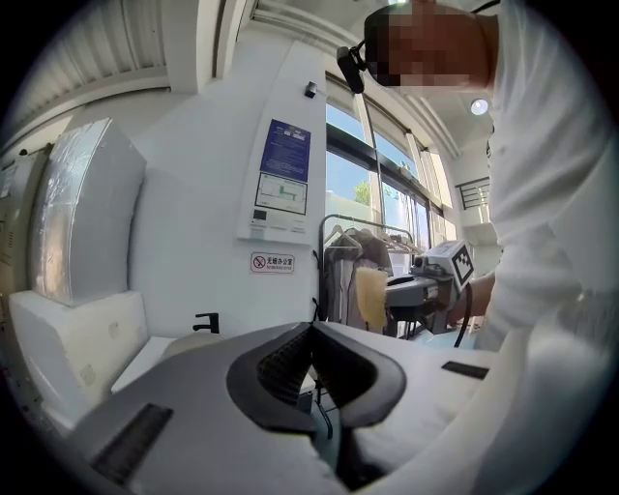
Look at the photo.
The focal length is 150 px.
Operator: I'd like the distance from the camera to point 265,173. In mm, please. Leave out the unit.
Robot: 779
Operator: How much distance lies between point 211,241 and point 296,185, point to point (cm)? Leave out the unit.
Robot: 58.4
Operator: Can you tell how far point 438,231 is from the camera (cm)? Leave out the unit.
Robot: 237.0
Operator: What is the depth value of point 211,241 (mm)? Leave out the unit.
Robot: 671
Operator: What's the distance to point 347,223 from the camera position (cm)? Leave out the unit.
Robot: 99.3
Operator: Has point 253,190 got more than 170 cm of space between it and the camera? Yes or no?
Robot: no
